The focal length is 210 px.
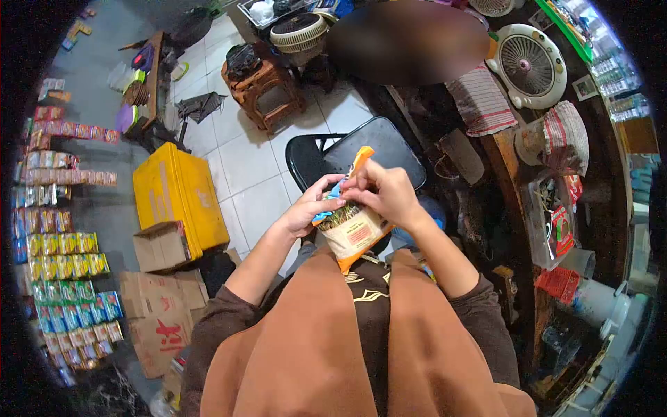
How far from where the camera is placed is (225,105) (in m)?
1.39

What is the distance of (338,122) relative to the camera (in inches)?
54.81

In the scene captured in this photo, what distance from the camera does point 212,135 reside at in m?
1.41

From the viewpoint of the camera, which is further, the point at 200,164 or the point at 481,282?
the point at 200,164

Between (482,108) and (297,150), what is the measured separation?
1.879 ft

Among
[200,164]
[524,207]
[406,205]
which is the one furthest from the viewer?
[200,164]

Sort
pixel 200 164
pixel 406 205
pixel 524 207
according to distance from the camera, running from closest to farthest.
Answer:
1. pixel 406 205
2. pixel 524 207
3. pixel 200 164

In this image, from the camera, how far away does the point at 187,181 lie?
1054 mm

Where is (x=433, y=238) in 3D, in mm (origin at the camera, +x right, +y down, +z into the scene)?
(135, 33, 285)

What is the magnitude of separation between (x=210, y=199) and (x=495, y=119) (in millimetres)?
1571

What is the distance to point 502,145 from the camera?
1.484ft

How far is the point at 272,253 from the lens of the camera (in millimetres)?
336

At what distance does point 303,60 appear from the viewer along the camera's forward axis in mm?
831

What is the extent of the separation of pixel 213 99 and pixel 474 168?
6.293 feet

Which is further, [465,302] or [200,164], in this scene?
[200,164]

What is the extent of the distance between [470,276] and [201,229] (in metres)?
1.29

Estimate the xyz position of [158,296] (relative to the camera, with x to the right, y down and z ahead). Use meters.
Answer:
(-1.103, 0.494, 0.882)

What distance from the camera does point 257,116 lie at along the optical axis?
1064 millimetres

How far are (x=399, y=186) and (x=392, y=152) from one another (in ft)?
2.38

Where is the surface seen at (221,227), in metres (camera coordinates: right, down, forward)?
(-0.816, 0.088, 1.316)

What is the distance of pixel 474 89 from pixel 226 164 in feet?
5.19

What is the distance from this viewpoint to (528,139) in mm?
374

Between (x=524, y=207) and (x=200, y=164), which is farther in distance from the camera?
(x=200, y=164)
